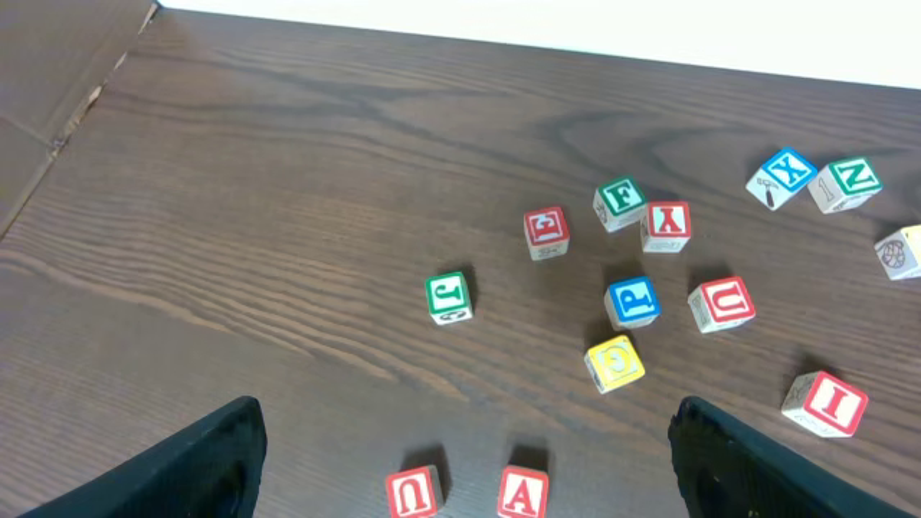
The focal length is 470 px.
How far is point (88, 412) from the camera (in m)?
0.398
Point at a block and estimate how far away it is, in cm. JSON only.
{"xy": [823, 403], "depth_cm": 29.7}
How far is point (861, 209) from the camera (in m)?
0.369
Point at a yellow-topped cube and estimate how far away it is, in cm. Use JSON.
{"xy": [612, 360], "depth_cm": 32.5}
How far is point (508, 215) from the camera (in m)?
0.411
